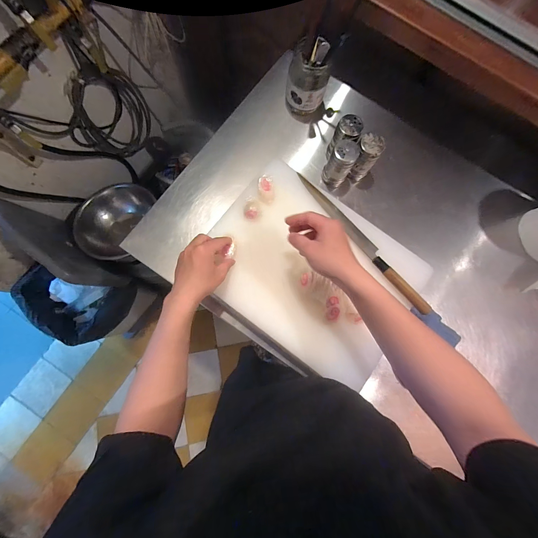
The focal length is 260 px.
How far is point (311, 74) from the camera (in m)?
0.505
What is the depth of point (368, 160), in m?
0.518
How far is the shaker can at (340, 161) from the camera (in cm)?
52.8
